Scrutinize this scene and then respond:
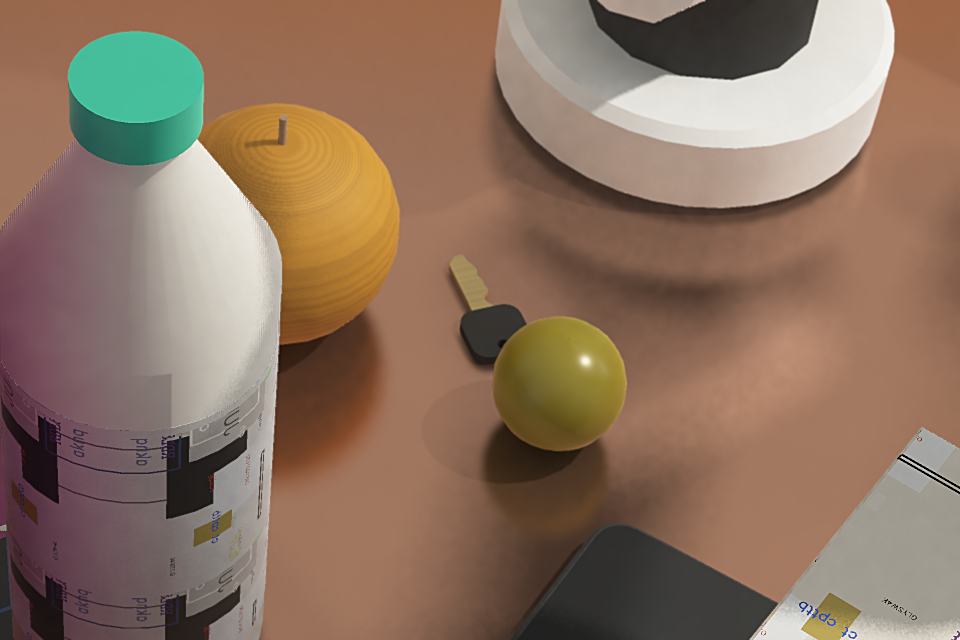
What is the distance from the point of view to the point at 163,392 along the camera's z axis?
0.614 m

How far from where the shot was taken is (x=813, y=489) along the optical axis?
30.99 inches

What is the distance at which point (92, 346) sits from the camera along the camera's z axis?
0.606m

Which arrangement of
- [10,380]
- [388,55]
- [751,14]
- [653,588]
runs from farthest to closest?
[388,55] > [751,14] > [653,588] > [10,380]

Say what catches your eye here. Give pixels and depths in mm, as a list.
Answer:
- key (482, 315): 817 mm
- ball (559, 383): 759 mm

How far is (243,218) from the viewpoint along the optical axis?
0.620m

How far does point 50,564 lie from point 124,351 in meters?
0.089

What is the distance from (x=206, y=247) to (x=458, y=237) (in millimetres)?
245

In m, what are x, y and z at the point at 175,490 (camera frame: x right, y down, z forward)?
(-0.074, 0.042, 0.642)

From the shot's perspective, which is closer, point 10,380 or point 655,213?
point 10,380

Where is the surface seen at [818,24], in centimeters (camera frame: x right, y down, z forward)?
(11.3, -9.8, 87.7)

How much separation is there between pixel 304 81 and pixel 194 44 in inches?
1.60

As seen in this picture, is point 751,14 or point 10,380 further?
point 751,14

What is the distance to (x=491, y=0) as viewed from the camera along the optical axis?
3.030ft

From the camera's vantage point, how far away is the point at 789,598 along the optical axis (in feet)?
1.686

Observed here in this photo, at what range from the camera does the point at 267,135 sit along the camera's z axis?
77.0 cm

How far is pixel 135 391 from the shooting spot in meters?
0.612

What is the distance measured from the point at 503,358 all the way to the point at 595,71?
125 millimetres
